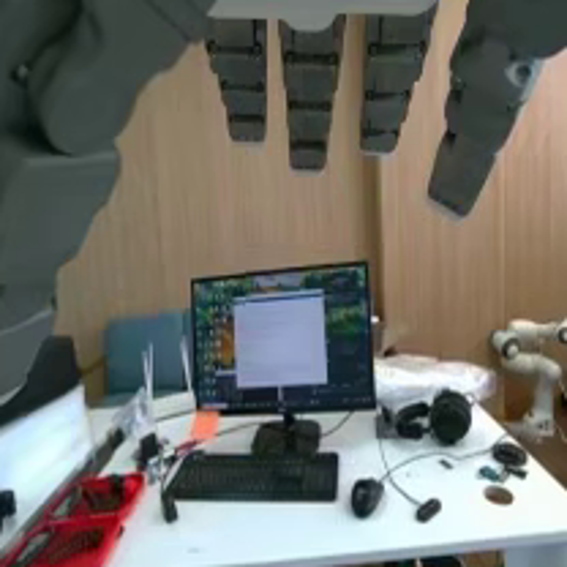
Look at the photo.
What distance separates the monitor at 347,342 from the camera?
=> About 1064 mm.
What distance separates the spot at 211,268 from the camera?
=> About 2771 mm.
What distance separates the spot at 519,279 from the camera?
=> About 2623 mm.
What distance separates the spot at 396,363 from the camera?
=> About 1209 mm.
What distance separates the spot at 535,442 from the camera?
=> About 2458 mm.
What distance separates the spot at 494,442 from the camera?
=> About 991 mm.
